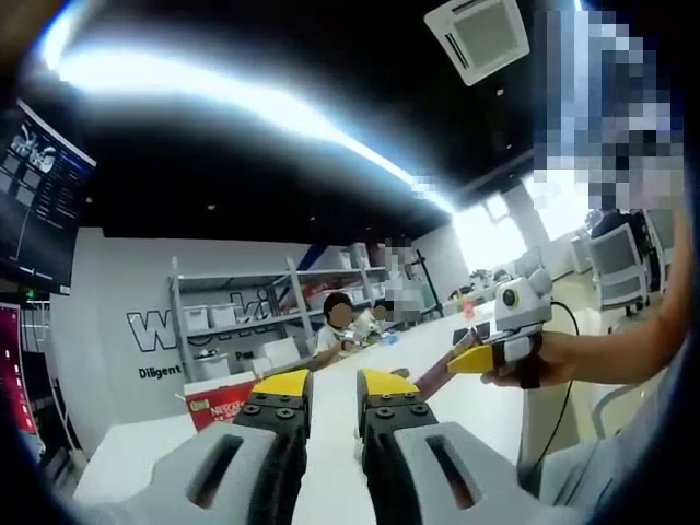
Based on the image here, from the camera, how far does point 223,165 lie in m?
2.016

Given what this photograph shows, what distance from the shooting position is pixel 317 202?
3.271 m

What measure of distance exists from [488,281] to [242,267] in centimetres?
378.4

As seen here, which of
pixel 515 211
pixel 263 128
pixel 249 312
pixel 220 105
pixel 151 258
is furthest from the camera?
pixel 515 211

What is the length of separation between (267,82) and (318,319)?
10.688ft

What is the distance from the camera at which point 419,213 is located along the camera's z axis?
482.3 cm

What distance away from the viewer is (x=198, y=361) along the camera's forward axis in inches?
69.78

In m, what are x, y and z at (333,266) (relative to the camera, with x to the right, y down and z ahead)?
(-0.164, 0.021, 3.997)

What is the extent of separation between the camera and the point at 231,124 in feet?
5.298

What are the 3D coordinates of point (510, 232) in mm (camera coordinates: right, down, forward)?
(4078, -794, 4480)

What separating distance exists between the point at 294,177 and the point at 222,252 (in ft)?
4.791

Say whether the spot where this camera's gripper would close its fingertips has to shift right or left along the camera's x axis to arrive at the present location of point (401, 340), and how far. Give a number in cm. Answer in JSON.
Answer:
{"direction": "right", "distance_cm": 43.1}

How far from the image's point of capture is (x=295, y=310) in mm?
3328

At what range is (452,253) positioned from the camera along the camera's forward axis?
548.4 cm

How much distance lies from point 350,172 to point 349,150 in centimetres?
39.4

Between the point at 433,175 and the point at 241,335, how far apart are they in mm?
3921

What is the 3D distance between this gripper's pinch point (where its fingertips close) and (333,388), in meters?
0.875

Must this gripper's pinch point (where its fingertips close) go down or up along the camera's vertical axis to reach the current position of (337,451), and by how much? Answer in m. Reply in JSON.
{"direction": "down", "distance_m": 0.333}

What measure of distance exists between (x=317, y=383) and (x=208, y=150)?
85.83 inches

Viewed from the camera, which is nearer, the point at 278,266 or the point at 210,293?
the point at 210,293

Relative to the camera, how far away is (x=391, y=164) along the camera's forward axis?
2687 millimetres

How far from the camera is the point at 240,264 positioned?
311.2 centimetres

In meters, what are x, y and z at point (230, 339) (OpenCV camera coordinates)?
(-1.414, 0.938, 2.558)

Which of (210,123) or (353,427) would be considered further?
(210,123)

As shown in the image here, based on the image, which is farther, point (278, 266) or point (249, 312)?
point (278, 266)

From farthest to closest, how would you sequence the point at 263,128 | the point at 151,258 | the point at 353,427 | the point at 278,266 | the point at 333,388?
the point at 278,266 → the point at 151,258 → the point at 263,128 → the point at 333,388 → the point at 353,427

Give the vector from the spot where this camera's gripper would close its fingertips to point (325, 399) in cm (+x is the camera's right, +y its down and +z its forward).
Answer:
(-6.0, 44.2, 61.7)
